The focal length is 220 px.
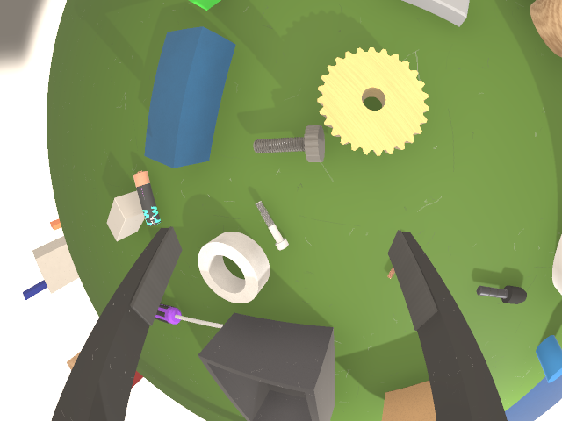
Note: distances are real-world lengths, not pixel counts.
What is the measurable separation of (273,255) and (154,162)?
0.433 feet

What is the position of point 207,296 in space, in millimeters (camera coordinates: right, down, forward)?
(-72, 84, 195)

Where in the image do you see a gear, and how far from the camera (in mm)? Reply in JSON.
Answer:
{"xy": [374, 81], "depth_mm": 77}

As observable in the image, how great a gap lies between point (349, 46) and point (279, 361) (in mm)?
200

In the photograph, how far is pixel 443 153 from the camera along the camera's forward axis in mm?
91

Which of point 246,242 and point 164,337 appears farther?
point 164,337

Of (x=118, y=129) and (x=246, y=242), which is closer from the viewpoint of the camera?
(x=246, y=242)

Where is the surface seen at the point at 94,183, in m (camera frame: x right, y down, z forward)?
(-0.272, -0.039, 0.236)

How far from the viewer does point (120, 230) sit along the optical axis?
6.84 inches

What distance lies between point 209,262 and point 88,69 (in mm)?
341

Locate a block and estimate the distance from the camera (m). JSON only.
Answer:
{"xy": [187, 96], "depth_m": 0.102}

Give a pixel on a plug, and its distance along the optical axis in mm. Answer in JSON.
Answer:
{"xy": [504, 294], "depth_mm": 84}

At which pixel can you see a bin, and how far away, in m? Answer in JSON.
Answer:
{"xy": [276, 365], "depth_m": 0.124}

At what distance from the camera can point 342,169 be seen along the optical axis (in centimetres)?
11.5

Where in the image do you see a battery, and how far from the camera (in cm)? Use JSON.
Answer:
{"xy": [147, 198], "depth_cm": 17.1}

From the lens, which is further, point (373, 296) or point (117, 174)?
point (117, 174)

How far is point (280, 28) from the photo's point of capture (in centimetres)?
10.0

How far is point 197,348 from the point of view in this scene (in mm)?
253

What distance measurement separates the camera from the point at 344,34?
0.294 ft

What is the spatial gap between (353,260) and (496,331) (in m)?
0.154

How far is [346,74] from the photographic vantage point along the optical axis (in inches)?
3.17

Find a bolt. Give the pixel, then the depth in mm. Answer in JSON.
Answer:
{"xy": [272, 227], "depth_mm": 136}

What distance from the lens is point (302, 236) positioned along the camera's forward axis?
137 millimetres
